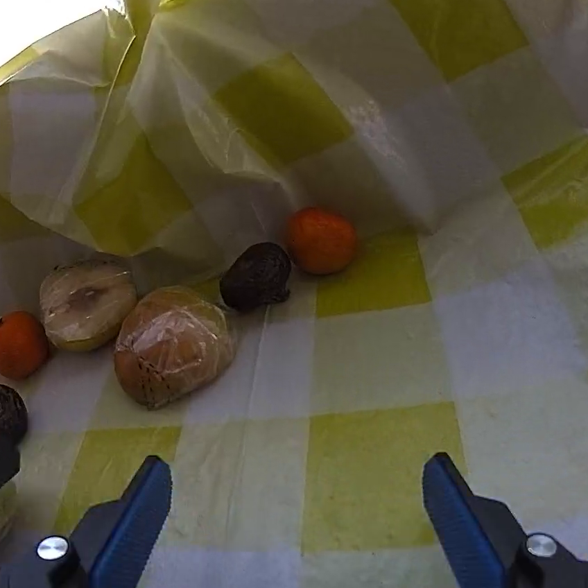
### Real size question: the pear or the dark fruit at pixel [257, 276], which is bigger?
the pear

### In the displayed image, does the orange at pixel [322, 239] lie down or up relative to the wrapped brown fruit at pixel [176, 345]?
up

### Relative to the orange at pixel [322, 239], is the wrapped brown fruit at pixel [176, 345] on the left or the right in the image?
left

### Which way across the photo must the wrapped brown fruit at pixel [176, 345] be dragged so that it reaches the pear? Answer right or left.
left

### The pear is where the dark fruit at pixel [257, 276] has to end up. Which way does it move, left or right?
left

